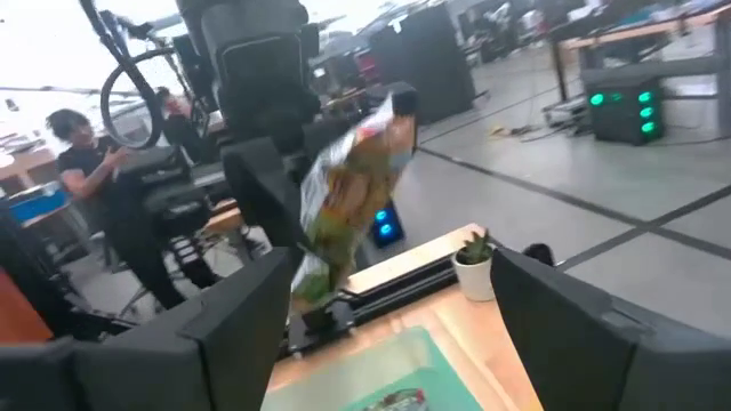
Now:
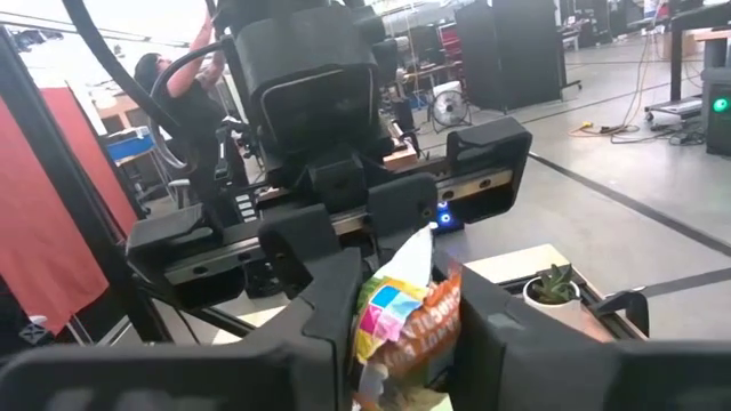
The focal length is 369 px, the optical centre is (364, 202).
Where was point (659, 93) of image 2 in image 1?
[551, 95]
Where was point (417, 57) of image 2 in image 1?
[339, 85]
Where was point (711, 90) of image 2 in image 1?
[587, 88]
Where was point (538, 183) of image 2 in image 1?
[464, 183]
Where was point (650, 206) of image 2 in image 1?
[559, 190]
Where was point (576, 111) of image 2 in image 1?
[487, 118]
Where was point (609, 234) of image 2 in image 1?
[530, 220]
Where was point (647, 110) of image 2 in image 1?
[544, 110]
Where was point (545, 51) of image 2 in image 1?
[453, 68]
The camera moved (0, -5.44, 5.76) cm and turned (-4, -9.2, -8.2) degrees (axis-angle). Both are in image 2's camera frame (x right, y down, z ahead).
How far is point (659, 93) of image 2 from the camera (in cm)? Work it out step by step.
In image 1: (551, 95)
Lens distortion: small
Corrected for the turn = (551, 95) rotated by (4, 9.2, 8.2) degrees = (656, 89)
Shift in y = 89 - 93 = -4 px, too small to triangulate
Depth by eye: about 436.1 cm
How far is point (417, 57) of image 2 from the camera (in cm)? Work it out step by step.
In image 1: (339, 85)
Lens distortion: small
Corrected for the turn = (339, 85) rotated by (4, 9.2, 8.2) degrees = (418, 57)
Shift in x = 418 - 417 = 1 px, too small to triangulate
Depth by eye: about 569.5 cm
